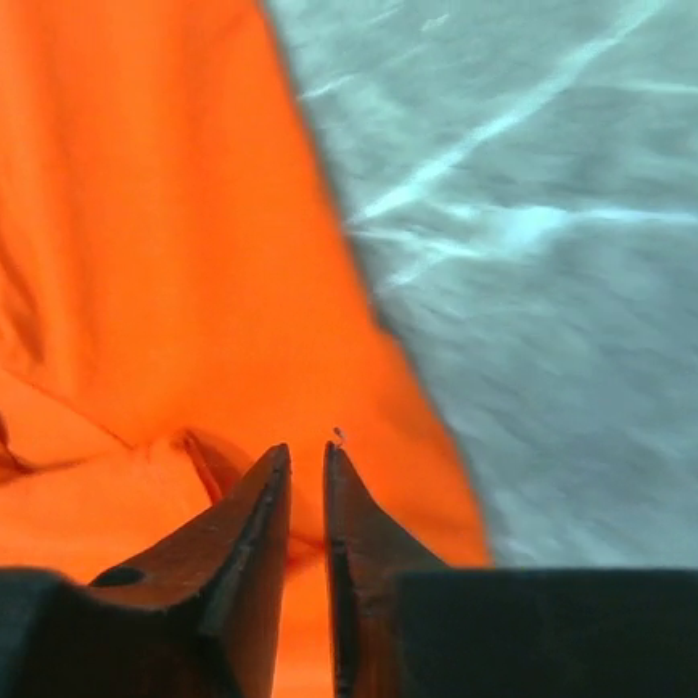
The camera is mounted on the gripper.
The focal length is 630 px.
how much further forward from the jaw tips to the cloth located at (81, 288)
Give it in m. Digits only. 0.057
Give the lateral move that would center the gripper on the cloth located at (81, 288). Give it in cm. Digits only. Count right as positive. -6.7
